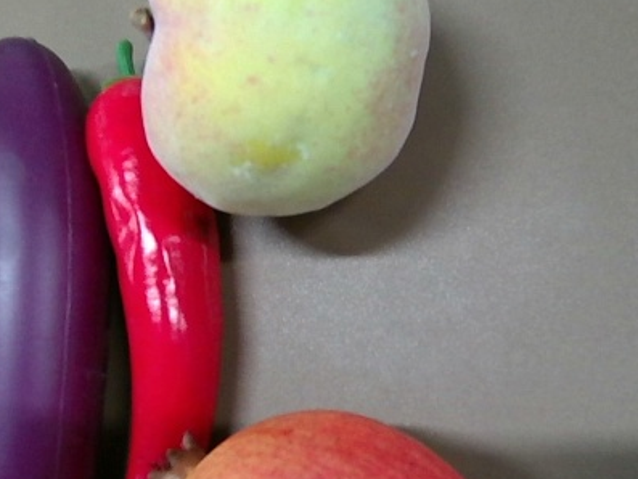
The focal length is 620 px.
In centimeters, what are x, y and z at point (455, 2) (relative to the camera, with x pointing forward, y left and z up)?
(19.5, -4.2, 7.3)

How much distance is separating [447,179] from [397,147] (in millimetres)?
36

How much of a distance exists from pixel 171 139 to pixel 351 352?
81mm

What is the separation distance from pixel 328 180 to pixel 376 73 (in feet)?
0.09

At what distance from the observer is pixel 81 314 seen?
0.18 meters

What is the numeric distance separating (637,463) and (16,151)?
193mm

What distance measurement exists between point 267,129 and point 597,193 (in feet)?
0.32

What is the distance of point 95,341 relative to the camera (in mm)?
185

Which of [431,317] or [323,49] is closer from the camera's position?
[323,49]

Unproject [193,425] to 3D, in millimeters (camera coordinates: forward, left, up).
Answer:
(177, 36, -53)

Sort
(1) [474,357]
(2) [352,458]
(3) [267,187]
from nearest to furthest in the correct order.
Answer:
(2) [352,458] < (3) [267,187] < (1) [474,357]

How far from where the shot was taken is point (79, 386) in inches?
7.07

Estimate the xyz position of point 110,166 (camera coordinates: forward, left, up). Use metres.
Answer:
(0.184, 0.059, 0.020)

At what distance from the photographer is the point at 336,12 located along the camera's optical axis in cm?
12.9

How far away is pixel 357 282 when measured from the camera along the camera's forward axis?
0.19 metres

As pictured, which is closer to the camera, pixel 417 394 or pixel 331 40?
pixel 331 40

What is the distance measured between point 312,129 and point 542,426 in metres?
0.10

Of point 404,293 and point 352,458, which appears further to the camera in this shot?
point 404,293

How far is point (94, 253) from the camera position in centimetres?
18.6

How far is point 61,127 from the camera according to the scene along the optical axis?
193 millimetres

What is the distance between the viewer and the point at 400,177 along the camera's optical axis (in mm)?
189

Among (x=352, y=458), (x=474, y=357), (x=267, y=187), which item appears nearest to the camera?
(x=352, y=458)

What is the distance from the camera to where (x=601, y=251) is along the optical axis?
16.7cm
